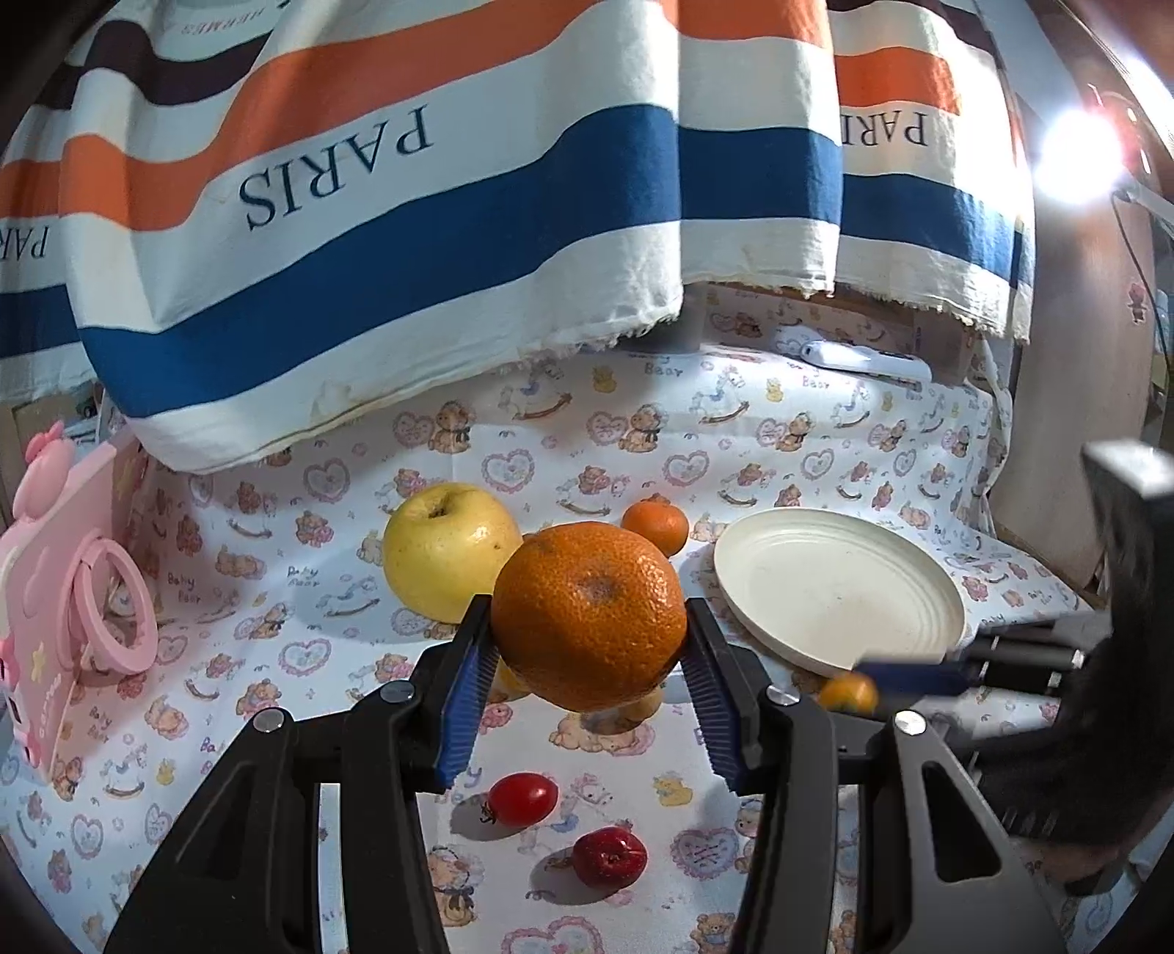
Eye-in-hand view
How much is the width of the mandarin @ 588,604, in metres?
0.047 metres
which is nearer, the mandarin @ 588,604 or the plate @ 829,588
The mandarin
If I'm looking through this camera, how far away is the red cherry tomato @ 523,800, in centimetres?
14.3 centimetres
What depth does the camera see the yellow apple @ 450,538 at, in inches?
9.0 inches
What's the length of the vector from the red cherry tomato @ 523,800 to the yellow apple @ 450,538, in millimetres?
136 millimetres
